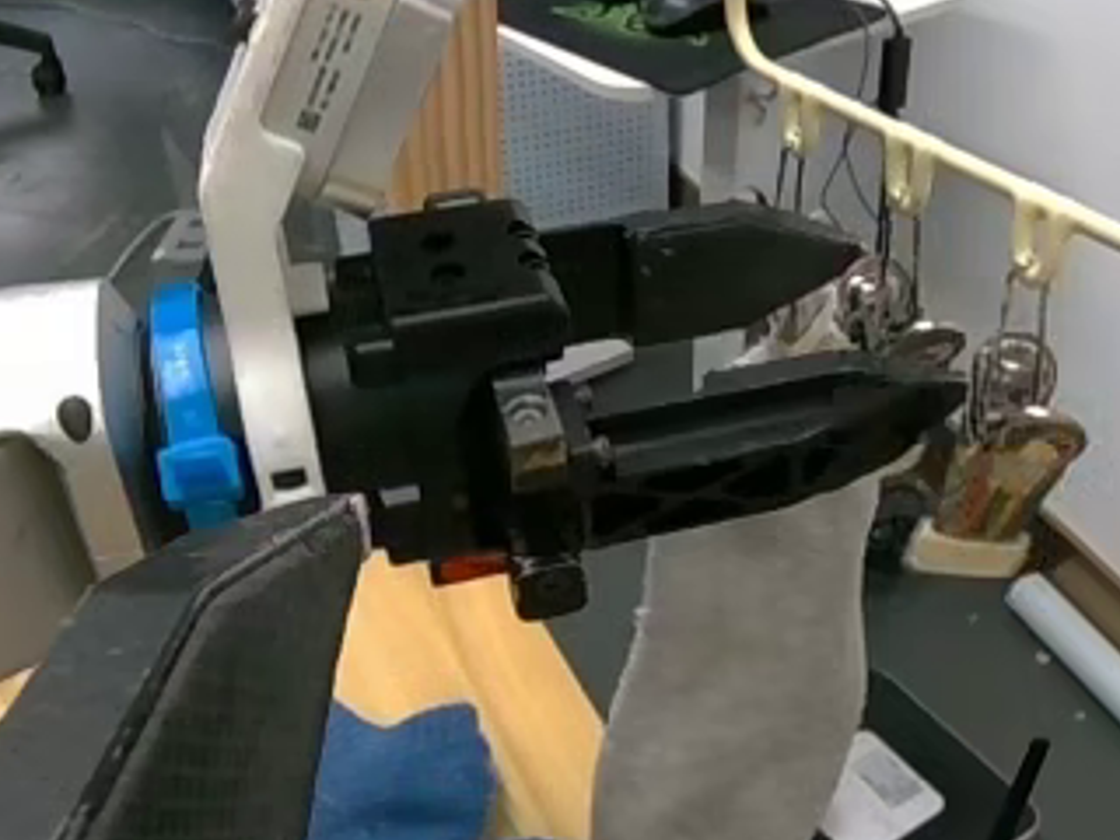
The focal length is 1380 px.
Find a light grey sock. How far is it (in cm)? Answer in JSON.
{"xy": [740, 670], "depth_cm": 29.8}
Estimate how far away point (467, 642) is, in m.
0.48
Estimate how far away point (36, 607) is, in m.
0.20
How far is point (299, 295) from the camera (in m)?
0.20
